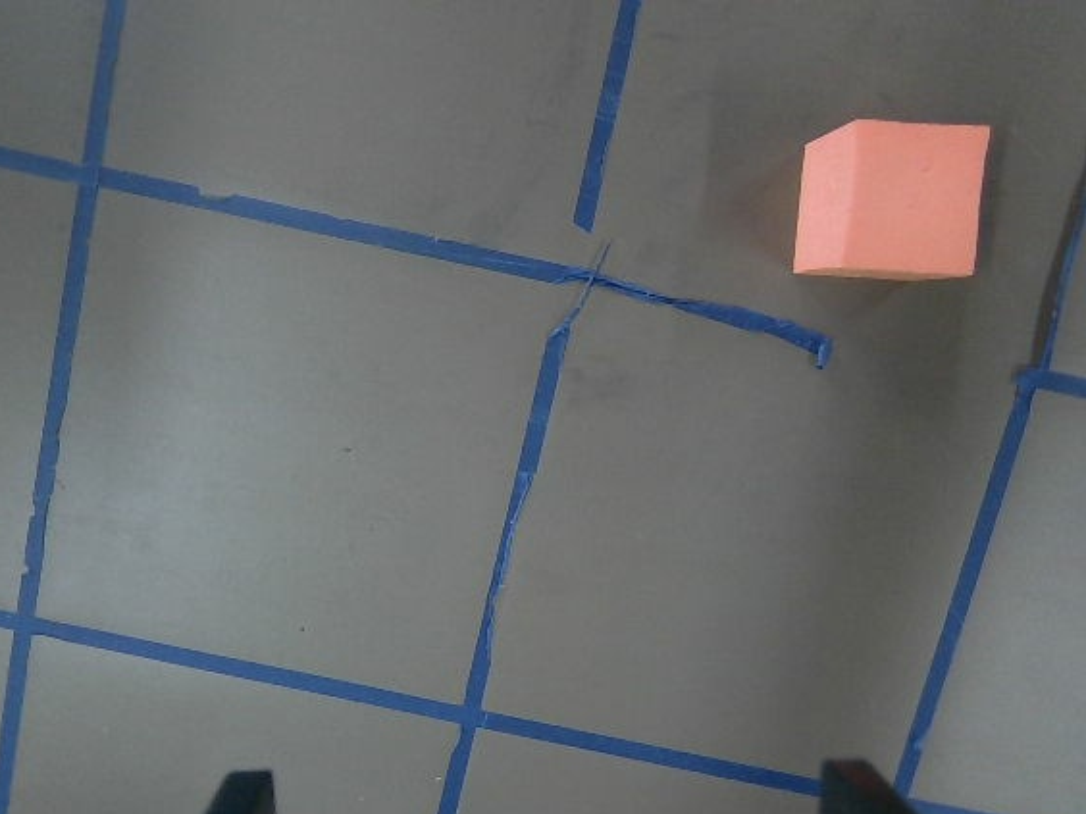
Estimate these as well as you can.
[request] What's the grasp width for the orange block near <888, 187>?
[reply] approx. 77 mm
